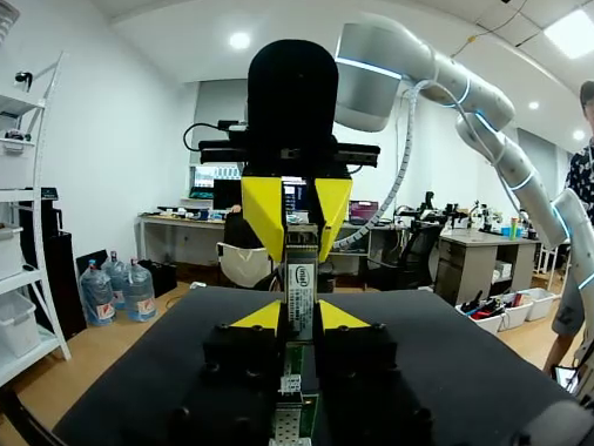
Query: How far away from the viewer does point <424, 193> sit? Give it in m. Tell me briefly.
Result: It's about 2.94 metres away.
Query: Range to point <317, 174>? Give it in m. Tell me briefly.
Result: 0.16 metres.
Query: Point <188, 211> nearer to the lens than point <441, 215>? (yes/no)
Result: no
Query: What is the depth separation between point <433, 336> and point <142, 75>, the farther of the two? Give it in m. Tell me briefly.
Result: That's about 1.57 metres.
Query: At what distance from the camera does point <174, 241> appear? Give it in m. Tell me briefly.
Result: It's roughly 3.09 metres from the lens.
